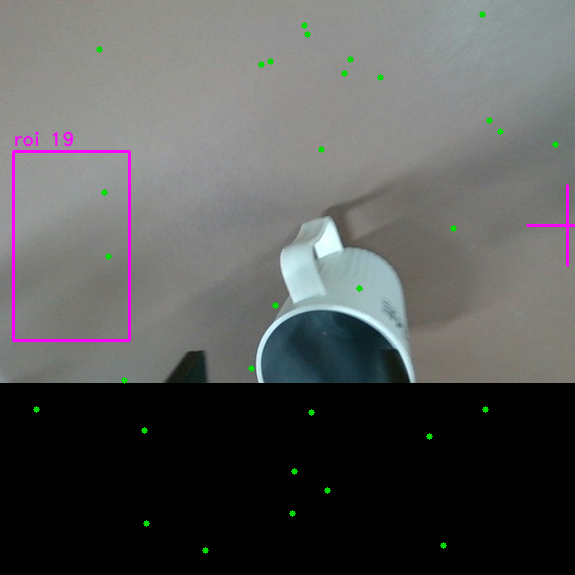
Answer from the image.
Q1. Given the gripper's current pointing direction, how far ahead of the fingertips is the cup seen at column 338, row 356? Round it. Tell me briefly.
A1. About 0.08m.

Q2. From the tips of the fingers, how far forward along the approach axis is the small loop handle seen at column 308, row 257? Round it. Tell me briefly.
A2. 0.04m in the pointing direction.

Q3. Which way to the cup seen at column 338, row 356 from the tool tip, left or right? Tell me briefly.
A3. Should be right.

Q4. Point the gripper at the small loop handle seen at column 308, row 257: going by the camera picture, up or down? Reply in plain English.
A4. Up, toward the small loop handle seen at column 308, row 257.

